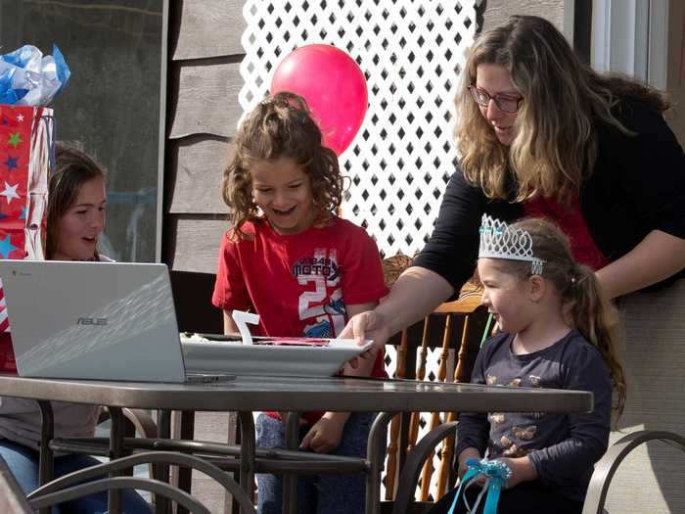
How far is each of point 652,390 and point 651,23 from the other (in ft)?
8.22

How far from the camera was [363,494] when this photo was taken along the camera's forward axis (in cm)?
535

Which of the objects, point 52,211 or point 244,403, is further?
point 52,211

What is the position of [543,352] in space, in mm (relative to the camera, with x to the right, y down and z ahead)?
(365, 174, 4762)

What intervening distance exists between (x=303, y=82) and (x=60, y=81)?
4.33 meters

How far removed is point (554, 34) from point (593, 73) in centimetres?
11

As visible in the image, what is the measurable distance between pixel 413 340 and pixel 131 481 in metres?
3.85

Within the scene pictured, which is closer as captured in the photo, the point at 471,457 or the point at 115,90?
the point at 471,457

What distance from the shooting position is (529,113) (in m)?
5.03

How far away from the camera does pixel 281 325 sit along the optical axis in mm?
5223

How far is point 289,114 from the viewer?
543 centimetres

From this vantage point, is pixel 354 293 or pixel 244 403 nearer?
pixel 244 403

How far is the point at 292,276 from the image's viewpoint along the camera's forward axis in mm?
5219

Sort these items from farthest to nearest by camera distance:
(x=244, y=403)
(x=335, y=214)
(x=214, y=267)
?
(x=214, y=267)
(x=335, y=214)
(x=244, y=403)

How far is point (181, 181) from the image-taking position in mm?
10617

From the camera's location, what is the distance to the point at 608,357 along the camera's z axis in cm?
479

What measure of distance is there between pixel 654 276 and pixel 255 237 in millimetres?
928

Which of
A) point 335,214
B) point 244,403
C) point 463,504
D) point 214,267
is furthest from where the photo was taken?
point 214,267

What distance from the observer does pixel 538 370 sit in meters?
4.72

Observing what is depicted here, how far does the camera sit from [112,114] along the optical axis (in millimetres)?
10406

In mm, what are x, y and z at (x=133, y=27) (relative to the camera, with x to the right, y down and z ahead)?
(-843, -924, 10578)

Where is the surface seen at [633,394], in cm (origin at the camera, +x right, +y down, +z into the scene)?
(55, 26, 499)

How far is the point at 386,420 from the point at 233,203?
1.41 metres
